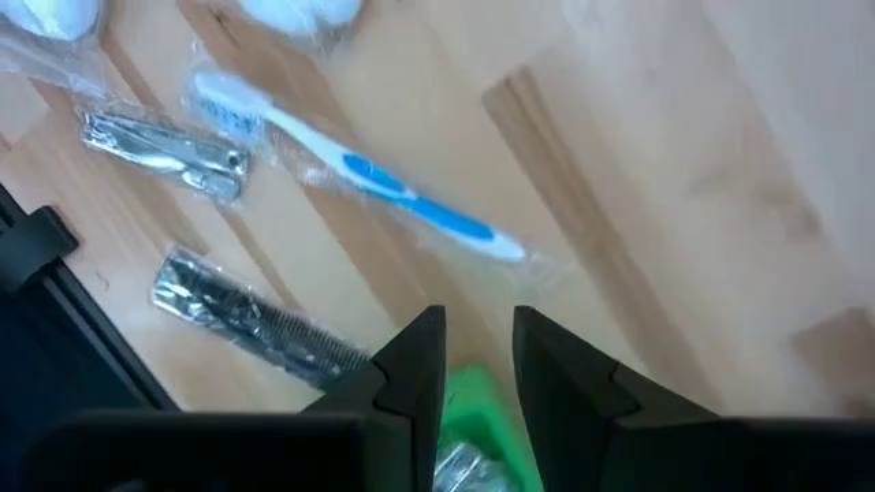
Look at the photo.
<question>I want to add a text label beside the dark comb seen at (x=257, y=330) on its side facing the gripper. Should it go to the right or left of the dark comb seen at (x=257, y=330)?</question>
<answer>right</answer>
<question>If you guide a person facing the camera toward the silvery sachet seen at (x=163, y=144) by clock directions, with 12 straight ahead, is it closer to 3 o'clock or 9 o'clock?</question>
<answer>3 o'clock</answer>
